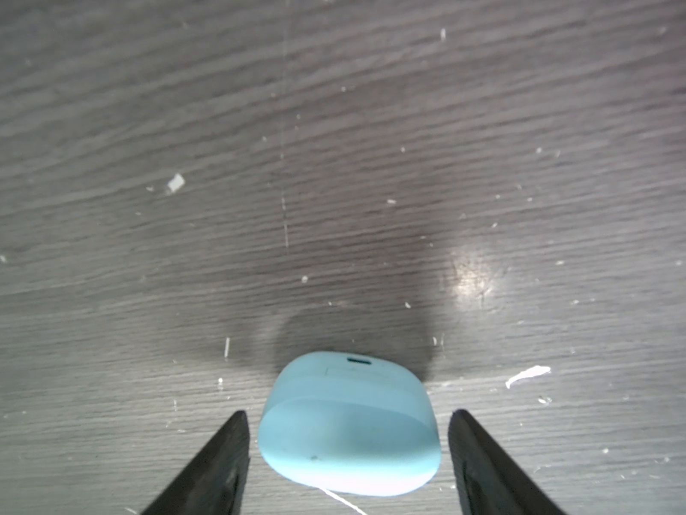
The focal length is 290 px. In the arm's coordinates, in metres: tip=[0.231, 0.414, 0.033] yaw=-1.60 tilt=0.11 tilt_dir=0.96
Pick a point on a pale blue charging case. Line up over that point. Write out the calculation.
Pale blue charging case: pixel (350, 422)
Spot straight below the gripper: (357, 424)
Gap right in the image ≈ -0.001 m
Gap up in the image ≈ 0.008 m
Image right, in the arm's axes = (cos(yaw), sin(yaw)) = (cos(-1.60), sin(-1.60)) = (-0.029, -1.000)
Image up, in the arm's axes = (-sin(yaw), cos(yaw)) = (1.000, -0.029)
Move = gap right · image right + gap up · image up = -0.001 · (-0.029, -1.000) + 0.008 · (1.000, -0.029) = (0.008, 0.001) m
New position = tip + move = (0.231, 0.414) + (0.008, 0.001) = (0.239, 0.415) m
Distance to move = √(0.008² + 0.001²) = 0.008 m
Already lined up (within 0.02 m)? 0.008 < 0.02, so yes
